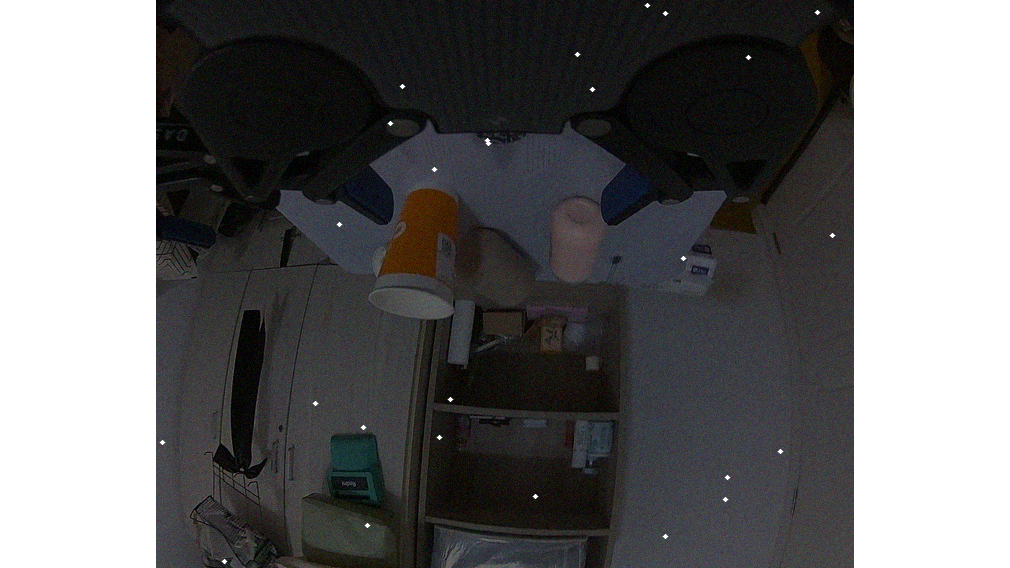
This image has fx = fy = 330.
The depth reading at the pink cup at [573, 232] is 319mm.
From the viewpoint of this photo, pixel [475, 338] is 943mm away.
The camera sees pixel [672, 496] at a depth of 866mm.
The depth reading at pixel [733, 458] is 859mm.
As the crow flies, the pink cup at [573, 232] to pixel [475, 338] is 669mm.
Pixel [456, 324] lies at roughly 892mm from the camera.
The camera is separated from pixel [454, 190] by 345mm.
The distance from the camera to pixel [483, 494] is 898mm.
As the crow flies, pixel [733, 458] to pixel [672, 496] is 281mm.
